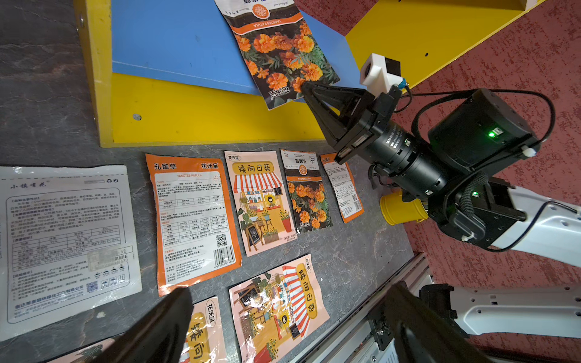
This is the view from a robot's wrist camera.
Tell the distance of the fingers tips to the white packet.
25.6 centimetres
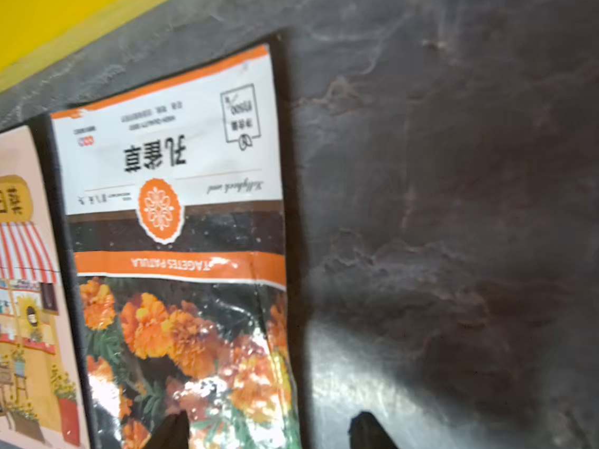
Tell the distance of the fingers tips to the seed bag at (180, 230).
7.4 centimetres
